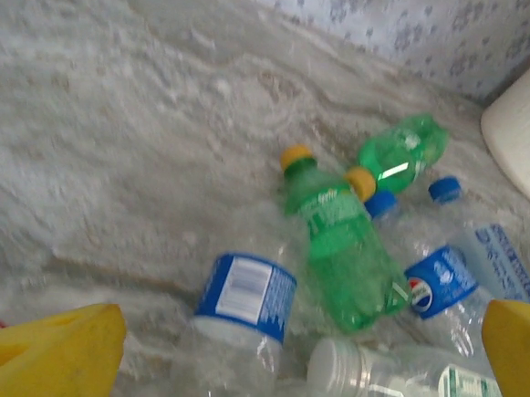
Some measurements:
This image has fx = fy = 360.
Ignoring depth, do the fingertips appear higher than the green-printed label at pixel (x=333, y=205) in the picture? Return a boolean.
False.
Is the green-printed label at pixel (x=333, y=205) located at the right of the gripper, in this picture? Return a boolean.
true
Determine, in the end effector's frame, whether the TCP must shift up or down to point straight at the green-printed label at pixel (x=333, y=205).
Shift down.
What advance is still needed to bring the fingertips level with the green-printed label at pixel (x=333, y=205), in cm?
16.7cm more.
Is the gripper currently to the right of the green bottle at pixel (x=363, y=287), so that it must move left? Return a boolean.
false
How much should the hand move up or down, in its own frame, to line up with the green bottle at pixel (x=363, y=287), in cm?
You'd move 9.4cm down.
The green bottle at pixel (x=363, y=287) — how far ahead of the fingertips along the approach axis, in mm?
122mm or so.
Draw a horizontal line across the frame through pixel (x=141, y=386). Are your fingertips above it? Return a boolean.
True.
